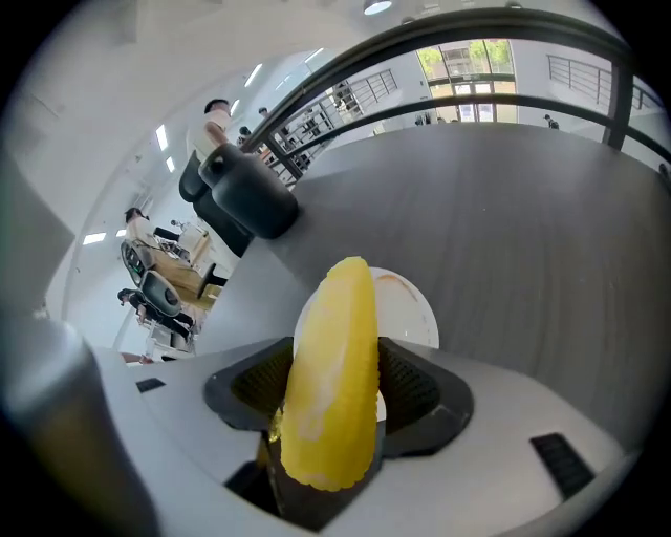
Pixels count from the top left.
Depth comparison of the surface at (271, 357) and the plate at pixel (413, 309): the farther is the plate at pixel (413, 309).
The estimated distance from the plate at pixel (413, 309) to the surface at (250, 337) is 26cm.
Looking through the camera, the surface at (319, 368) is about 7cm away.
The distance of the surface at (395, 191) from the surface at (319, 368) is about 26cm.
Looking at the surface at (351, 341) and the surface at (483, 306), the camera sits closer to the surface at (351, 341).
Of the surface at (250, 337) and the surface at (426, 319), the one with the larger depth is the surface at (250, 337).
